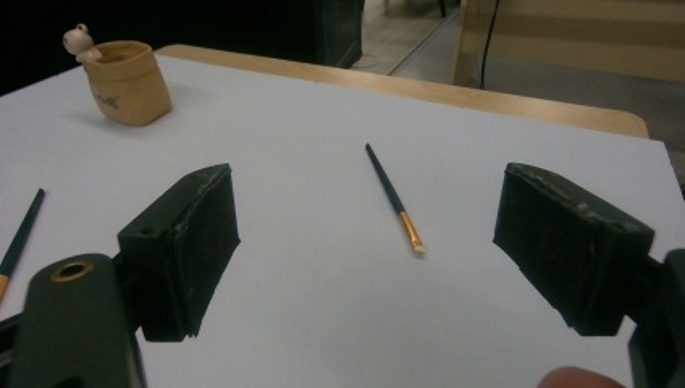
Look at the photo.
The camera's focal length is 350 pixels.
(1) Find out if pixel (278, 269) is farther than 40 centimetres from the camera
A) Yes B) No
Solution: B
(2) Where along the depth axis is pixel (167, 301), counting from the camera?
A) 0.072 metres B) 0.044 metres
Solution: A
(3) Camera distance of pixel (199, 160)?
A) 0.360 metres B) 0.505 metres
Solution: A
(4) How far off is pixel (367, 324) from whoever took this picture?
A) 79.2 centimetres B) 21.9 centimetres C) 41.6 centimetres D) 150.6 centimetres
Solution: B
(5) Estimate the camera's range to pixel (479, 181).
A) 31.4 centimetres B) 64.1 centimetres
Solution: A
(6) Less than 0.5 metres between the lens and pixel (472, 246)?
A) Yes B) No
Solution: A
